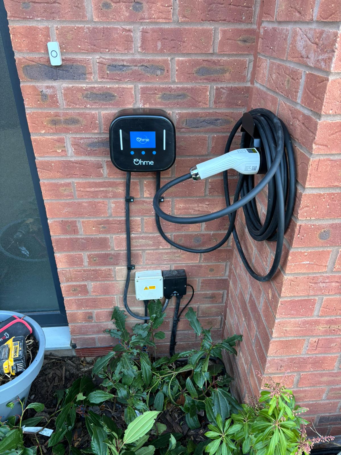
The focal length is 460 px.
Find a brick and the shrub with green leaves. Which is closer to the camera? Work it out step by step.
Brick: pixel (53, 72), depth ≈ 135.2 cm
Shrub with green leaves: pixel (163, 372), depth ≈ 166.6 cm
Comparison: 135.2 < 166.6
Closer: brick
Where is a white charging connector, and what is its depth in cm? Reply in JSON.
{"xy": [228, 162], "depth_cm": 115.2}
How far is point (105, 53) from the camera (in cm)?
134.0
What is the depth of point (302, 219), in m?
1.136
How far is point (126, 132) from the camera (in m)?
1.349
